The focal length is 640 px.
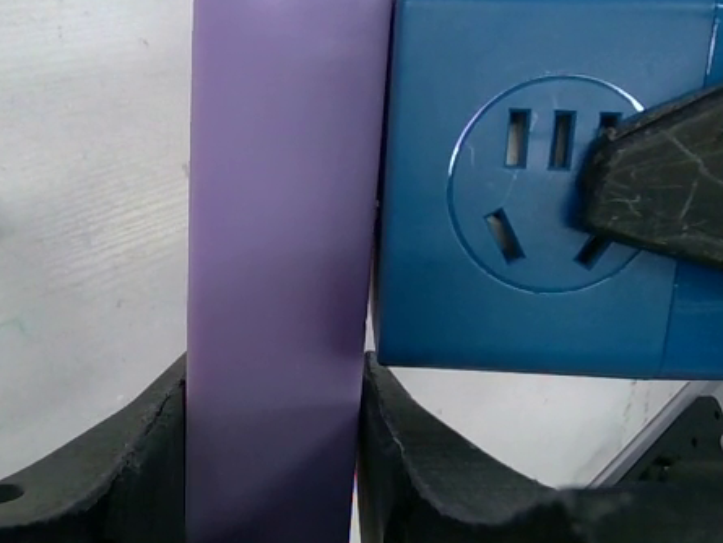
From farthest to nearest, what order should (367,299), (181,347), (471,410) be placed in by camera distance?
1. (471,410)
2. (181,347)
3. (367,299)

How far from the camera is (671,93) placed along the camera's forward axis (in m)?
0.09

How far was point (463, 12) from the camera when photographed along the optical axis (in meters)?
0.09

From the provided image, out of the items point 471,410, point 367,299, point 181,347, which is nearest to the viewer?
point 367,299

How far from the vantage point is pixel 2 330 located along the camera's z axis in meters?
0.24

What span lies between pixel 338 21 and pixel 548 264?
48mm

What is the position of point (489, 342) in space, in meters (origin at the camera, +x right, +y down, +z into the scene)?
(0.019, 0.011, 0.098)

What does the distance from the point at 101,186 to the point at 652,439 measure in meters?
0.40

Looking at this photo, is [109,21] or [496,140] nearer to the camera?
[496,140]

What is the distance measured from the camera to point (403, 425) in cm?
9.9

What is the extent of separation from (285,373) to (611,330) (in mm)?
52

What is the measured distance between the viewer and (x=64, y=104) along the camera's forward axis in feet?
0.88

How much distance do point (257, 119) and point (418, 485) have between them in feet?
0.19

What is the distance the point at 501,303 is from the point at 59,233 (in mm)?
220

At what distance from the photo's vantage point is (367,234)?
0.10m

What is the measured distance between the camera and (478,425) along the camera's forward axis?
372mm

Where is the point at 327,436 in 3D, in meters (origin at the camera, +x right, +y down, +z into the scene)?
(-0.006, 0.029, 0.111)

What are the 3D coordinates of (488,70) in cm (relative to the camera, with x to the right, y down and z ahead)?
(1.8, -2.8, 9.0)

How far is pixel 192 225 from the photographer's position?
102mm

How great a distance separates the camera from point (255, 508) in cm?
11.3

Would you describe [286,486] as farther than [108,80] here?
No

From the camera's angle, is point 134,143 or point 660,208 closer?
point 660,208

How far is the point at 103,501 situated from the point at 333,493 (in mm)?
50
